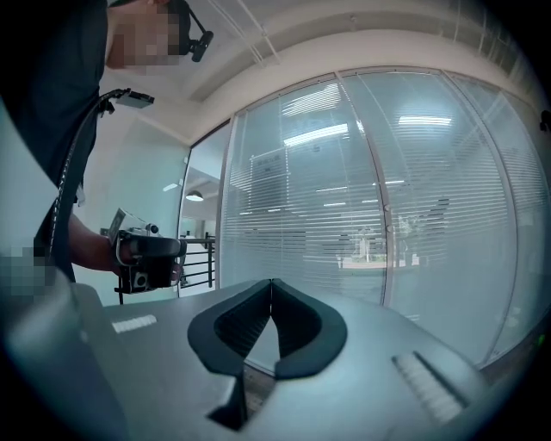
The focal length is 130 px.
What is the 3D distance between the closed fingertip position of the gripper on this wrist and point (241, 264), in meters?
0.832

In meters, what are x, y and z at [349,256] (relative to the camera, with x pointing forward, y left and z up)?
(0.573, -0.361, -0.190)

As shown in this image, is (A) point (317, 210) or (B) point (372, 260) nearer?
(B) point (372, 260)

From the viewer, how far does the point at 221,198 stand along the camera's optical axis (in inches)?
40.35

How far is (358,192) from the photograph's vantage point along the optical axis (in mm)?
595

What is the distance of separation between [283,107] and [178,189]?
158.2 cm

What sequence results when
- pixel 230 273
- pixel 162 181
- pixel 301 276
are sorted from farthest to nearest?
pixel 162 181
pixel 230 273
pixel 301 276

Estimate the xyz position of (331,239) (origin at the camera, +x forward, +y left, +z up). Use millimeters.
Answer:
(627, -288, -115)

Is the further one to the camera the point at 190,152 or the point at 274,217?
the point at 190,152

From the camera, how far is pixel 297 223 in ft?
2.383

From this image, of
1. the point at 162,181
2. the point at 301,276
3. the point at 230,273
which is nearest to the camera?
the point at 301,276

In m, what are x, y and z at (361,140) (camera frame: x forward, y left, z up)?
(0.602, -0.491, 0.439)

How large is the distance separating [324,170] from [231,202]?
0.712m

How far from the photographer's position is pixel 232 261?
0.901 m

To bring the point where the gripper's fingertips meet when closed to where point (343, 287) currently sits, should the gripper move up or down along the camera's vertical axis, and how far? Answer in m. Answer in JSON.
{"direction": "down", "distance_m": 0.292}

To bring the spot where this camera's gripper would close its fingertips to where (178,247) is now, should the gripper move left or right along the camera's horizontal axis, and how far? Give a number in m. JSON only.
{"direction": "left", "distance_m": 0.138}

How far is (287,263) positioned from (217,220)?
65.9 cm

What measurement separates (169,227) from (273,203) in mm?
1438

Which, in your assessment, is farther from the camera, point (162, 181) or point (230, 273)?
point (162, 181)

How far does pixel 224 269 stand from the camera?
92.7cm

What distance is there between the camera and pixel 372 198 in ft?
1.823

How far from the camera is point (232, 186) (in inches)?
39.92

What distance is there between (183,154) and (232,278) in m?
1.813

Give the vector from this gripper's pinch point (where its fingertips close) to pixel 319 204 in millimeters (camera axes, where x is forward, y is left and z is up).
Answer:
(579, -250, 123)

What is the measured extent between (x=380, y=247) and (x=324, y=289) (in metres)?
0.347

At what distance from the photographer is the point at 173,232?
1.402 metres

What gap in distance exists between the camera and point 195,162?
1.606 m
